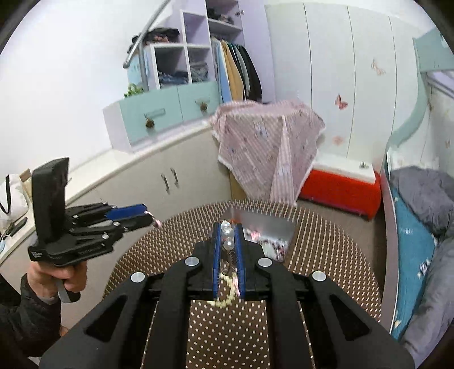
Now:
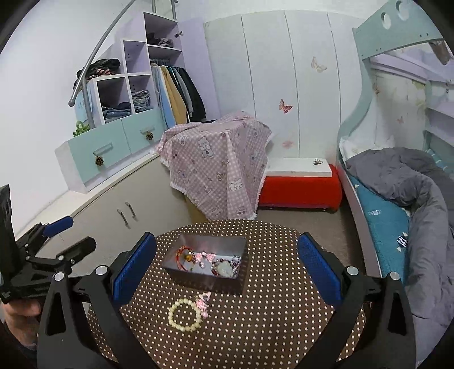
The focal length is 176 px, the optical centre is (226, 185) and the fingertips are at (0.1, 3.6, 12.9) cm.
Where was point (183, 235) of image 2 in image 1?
[232, 208]
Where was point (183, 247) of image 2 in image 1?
[231, 219]
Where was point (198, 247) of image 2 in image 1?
[243, 223]
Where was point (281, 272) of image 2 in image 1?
[320, 265]
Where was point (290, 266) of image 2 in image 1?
[329, 261]
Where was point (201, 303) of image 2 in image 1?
[237, 280]
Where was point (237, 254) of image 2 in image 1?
[283, 238]
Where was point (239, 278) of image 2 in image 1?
[283, 262]
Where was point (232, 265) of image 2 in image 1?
[275, 248]
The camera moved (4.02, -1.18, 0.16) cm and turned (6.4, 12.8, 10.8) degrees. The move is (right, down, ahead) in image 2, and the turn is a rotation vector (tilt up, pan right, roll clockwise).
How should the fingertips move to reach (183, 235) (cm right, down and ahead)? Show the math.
Match in image 1: (232, 208)
Lens distortion: too large to triangulate
Estimated depth ≈ 35.6 cm
Right of the camera ≈ -9.1 cm
Down from the camera ≈ 10.7 cm
From the fingertips = (right, down, depth) - fingertips = (-9.1, 10.7, 35.6) - (0.1, 3.6, 12.9) = (-9.2, 7.1, 22.7) cm
Is that point where the fingertips would close? no
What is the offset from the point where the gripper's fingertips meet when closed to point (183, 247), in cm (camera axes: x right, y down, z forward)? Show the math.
Match in image 1: (231, 219)
Lens distortion: too large to triangulate
Estimated depth ≈ 36.0 cm
Right of the camera ≈ -9.3 cm
Down from the camera ≈ 13.5 cm
From the fingertips = (right, down, depth) - fingertips = (-9.3, 13.5, 36.0) - (0.1, 3.6, 12.9) = (-9.4, 9.9, 23.1) cm
Is that point where the fingertips would close? no
